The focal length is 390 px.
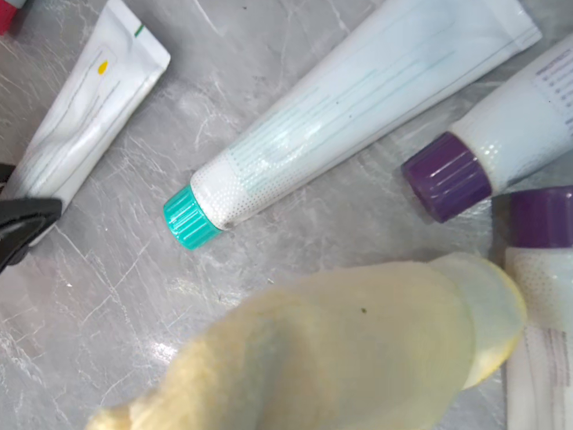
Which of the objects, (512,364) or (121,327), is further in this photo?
(121,327)

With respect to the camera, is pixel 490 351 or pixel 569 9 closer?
pixel 490 351

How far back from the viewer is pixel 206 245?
8.12 inches

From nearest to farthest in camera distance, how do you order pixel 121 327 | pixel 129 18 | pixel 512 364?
pixel 512 364
pixel 129 18
pixel 121 327

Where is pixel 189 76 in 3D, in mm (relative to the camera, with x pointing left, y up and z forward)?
(53, 68, 208)

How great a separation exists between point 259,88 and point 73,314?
0.570 feet

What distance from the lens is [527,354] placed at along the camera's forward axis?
6.42 inches

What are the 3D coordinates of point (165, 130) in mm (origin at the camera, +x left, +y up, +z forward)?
(68, 43, 212)

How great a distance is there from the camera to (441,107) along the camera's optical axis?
18.2 cm

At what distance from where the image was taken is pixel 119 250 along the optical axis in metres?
0.220

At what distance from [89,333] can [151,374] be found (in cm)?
5.0

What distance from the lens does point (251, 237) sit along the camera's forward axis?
0.201 meters

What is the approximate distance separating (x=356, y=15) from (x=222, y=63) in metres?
0.065

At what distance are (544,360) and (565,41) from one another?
0.102m

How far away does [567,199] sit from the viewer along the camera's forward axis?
0.490 ft

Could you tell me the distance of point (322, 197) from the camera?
0.193m

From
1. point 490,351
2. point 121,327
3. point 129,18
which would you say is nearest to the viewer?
point 490,351

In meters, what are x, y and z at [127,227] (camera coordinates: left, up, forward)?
(0.095, -0.007, 0.218)

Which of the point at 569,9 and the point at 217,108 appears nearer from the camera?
the point at 569,9

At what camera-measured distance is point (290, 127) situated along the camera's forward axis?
174mm

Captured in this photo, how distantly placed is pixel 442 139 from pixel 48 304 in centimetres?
24.2

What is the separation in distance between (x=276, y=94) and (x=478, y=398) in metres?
0.155

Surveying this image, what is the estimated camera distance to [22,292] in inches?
9.49
